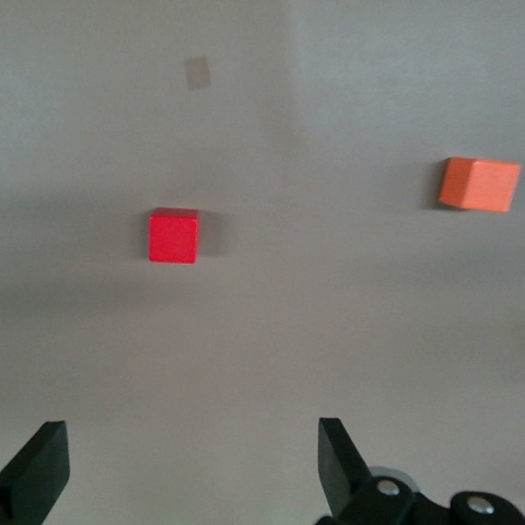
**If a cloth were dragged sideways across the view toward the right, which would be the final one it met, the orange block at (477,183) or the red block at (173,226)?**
the orange block

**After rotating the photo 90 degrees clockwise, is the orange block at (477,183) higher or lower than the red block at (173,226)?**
lower

